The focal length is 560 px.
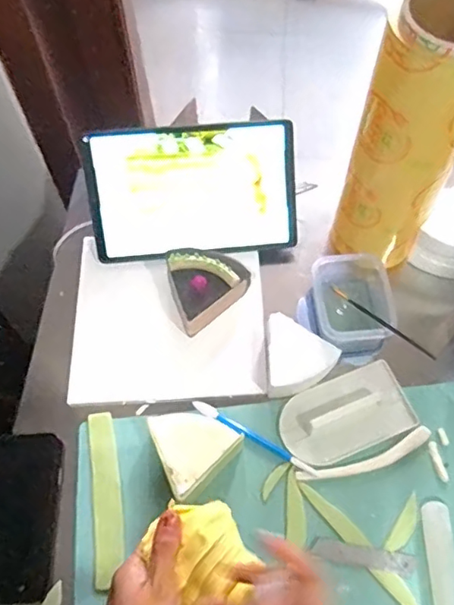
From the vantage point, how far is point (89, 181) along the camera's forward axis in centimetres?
63.9

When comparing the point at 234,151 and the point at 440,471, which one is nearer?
the point at 440,471

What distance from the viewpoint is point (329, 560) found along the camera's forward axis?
0.520 m

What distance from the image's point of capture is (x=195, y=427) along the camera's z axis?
546 mm

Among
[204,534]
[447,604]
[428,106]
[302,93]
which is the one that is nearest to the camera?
[204,534]

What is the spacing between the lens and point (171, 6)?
202.1 centimetres

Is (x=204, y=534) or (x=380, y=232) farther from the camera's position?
(x=380, y=232)

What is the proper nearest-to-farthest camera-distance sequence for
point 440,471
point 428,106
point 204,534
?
1. point 204,534
2. point 428,106
3. point 440,471

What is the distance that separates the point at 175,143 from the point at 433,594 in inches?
20.76

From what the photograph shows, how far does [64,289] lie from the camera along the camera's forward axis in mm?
653

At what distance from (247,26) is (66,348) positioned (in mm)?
1743

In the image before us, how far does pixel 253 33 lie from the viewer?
6.558 ft

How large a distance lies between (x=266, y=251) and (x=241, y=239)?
46mm

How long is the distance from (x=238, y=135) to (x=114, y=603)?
1.550 ft

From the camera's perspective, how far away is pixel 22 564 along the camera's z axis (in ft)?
1.741

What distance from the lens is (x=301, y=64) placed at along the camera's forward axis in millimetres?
1997

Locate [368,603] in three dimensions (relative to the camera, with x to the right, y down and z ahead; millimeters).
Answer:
(131, 278, 506)

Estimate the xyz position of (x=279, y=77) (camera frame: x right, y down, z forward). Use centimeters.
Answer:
(19.5, -83.0, 203.4)

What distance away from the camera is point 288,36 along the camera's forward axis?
1.961 metres

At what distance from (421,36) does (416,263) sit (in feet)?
1.013

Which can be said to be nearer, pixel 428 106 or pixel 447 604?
pixel 428 106

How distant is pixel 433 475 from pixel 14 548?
0.414 meters

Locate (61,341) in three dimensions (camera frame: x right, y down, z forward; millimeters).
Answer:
(-181, 43, 624)
